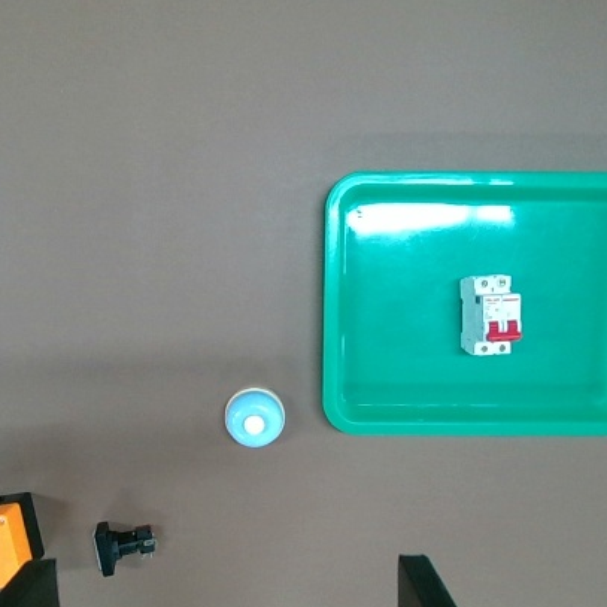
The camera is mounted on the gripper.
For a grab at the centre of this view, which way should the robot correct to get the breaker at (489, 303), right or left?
Right

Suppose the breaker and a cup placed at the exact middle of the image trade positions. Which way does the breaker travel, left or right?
Left

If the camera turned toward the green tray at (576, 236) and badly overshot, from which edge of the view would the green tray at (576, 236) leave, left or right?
Left

